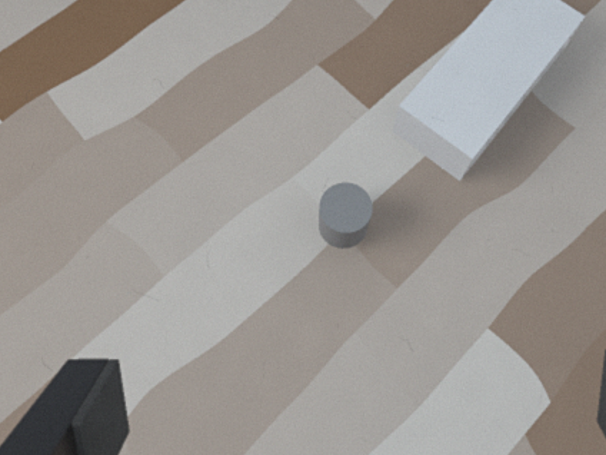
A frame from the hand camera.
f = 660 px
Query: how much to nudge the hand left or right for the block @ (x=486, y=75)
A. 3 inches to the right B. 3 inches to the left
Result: A
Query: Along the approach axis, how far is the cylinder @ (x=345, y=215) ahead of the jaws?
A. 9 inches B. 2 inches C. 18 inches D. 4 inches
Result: A
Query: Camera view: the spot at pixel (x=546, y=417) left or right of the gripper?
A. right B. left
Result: A
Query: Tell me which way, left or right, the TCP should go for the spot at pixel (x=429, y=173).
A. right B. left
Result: A
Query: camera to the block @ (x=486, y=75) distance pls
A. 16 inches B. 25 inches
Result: A
